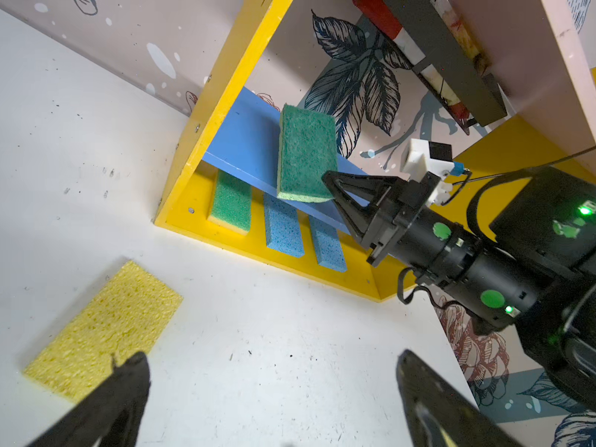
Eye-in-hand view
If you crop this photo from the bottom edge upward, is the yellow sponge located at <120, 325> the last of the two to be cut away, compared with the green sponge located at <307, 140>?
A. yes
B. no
B
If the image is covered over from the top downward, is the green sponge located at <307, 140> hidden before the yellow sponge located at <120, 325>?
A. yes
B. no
A
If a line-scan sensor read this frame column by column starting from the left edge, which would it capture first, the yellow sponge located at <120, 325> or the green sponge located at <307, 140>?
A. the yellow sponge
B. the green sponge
A
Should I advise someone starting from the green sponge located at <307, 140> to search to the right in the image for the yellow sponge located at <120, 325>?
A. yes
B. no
B
